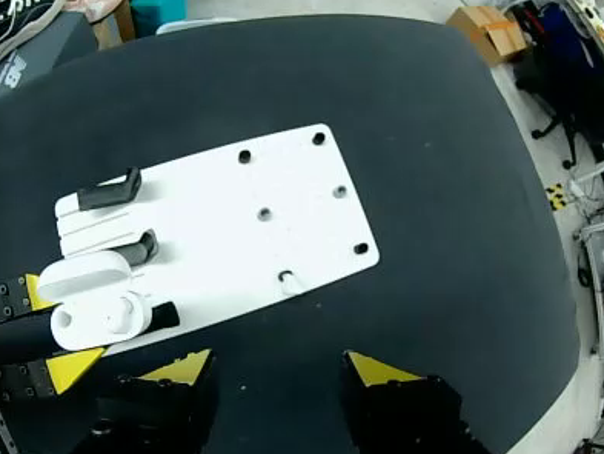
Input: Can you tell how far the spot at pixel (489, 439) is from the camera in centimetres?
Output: 33 centimeters.
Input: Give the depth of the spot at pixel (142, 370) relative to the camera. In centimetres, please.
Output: 25 centimeters.
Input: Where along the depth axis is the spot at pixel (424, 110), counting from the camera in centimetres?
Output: 40 centimeters.
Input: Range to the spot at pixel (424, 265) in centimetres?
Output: 34 centimeters.
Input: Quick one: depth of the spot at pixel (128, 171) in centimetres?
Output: 25 centimeters.
